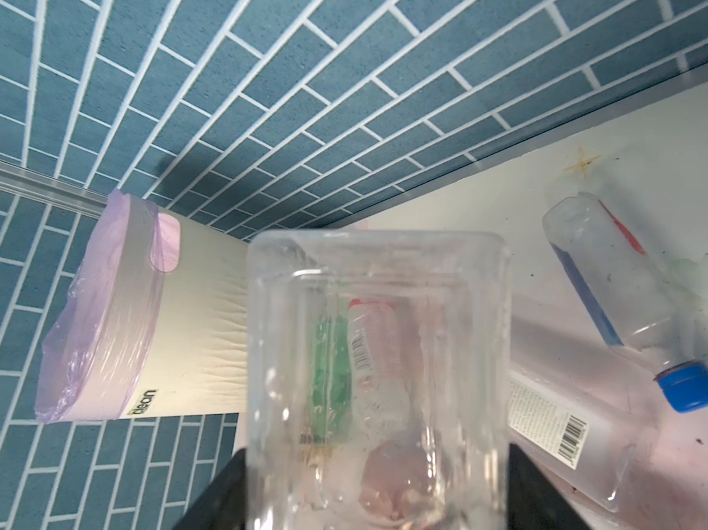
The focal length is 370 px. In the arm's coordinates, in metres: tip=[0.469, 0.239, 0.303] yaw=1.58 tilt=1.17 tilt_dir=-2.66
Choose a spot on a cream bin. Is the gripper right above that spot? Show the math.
Cream bin: pixel (200, 318)
Spot straight below the gripper: (660, 461)
Gap right in the image ≈ -0.358 m
Gap up in the image ≈ 0.141 m
Image right, in the arm's axes = (cos(yaw), sin(yaw)) = (cos(1.58), sin(1.58)) = (-0.009, 1.000)
Image up, in the arm's axes = (-sin(yaw), cos(yaw)) = (-1.000, -0.009)
Move = gap right × image right + gap up × image up = -0.358 × (-0.009, 1.000) + 0.141 × (-1.000, -0.009) = (-0.138, -0.359) m
Target = tip + move = (0.469, 0.239) + (-0.138, -0.359) = (0.331, -0.120) m
Length of the move = √((-0.138)² + (-0.359)²) = 0.385 m
Lined up (within 0.02 m)? 0.385 ≥ 0.02, so no
